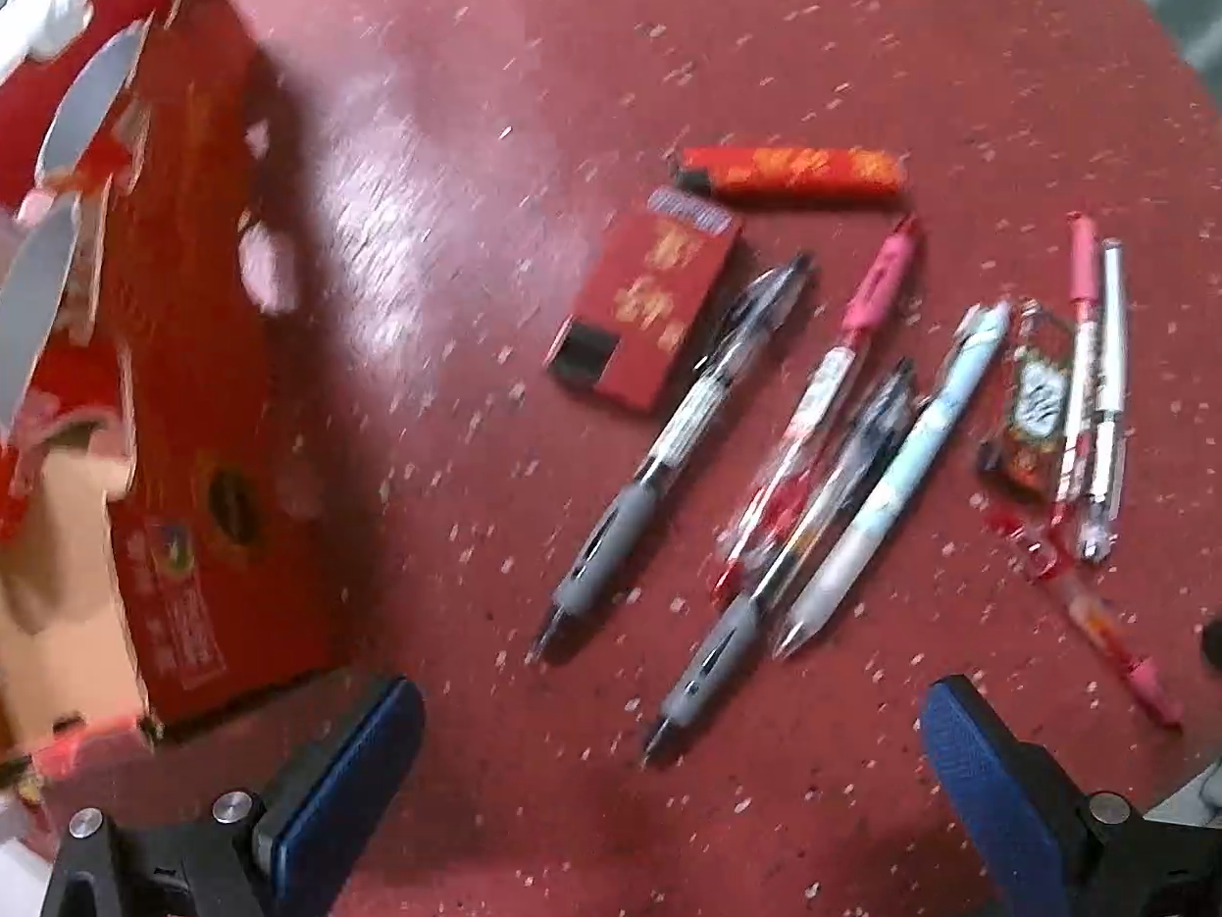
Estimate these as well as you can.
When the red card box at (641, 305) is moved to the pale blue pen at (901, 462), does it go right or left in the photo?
right
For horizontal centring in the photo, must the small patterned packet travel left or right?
left
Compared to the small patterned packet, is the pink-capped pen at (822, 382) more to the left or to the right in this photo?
left
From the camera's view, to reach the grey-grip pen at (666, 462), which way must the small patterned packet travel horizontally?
left
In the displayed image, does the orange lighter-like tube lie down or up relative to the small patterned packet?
up
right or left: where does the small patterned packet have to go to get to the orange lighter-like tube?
left
